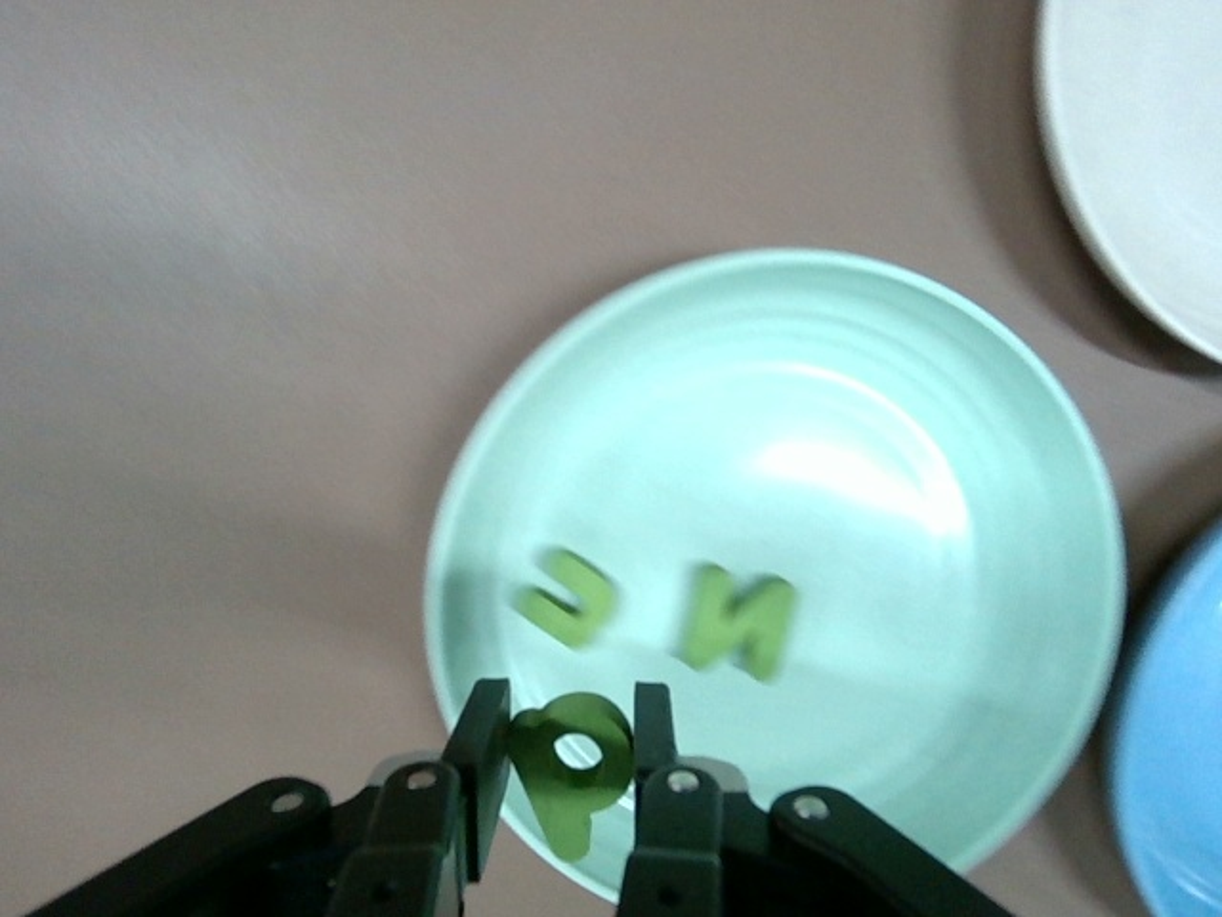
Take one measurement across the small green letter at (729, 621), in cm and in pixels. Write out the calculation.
True span: about 2.9 cm
Edges: (690, 614), (786, 632)
Span in the image = sqrt((786 - 690)^2 + (632 - 614)^2) = 98 px
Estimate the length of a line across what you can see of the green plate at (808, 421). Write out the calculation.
True span: about 19.5 cm
Edges: (469, 438), (1120, 621)
Span in the image = sqrt((1120 - 469)^2 + (621 - 438)^2) = 676 px
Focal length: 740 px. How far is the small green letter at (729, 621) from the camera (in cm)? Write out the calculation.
Distance = focal length * true span / span in the image = 740 * 2.9 / 98 = 21.9 cm
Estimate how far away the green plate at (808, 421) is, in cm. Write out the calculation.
Distance = focal length * true span / span in the image = 740 * 19.5 / 676 = 21.3 cm
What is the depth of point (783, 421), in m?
0.222
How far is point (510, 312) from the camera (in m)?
0.218
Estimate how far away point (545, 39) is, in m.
0.209
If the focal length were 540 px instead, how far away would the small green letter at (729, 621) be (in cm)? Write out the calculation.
Distance = focal length * true span / span in the image = 540 * 2.9 / 98 = 16.0 cm
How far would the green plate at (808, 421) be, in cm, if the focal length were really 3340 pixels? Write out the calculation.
Distance = focal length * true span / span in the image = 3340 * 19.5 / 676 = 96.3 cm
